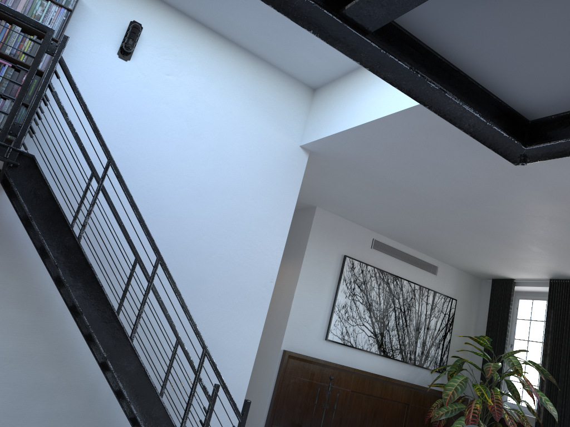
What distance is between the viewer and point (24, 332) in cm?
375

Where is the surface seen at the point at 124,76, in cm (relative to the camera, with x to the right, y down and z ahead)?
(-142, -104, 438)

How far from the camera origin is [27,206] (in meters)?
3.10

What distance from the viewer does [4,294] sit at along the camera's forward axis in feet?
12.2

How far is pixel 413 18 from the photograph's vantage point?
1.00 metres

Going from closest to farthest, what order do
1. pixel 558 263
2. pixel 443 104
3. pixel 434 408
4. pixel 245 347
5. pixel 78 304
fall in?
pixel 443 104 → pixel 78 304 → pixel 245 347 → pixel 558 263 → pixel 434 408

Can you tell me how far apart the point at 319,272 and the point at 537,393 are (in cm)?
348

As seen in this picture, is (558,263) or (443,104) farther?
(558,263)

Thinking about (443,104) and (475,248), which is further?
(475,248)

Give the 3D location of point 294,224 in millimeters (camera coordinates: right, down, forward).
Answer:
(151, 476, 7656)

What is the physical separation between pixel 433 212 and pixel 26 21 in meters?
4.88

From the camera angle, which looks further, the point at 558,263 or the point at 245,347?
the point at 558,263

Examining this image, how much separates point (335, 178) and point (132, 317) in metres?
2.90

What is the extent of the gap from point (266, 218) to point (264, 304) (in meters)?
0.85

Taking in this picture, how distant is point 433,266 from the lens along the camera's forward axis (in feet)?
28.2

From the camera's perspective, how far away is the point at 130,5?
4.48m

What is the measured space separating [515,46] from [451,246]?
692 cm

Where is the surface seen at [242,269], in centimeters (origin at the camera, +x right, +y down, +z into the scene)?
(-41, 73, 478)

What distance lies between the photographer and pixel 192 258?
4519mm

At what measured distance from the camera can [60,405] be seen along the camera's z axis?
12.6 feet

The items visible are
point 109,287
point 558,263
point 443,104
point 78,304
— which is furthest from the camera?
point 558,263

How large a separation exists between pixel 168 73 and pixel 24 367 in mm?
2737

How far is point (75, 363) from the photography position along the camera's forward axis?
3.91m
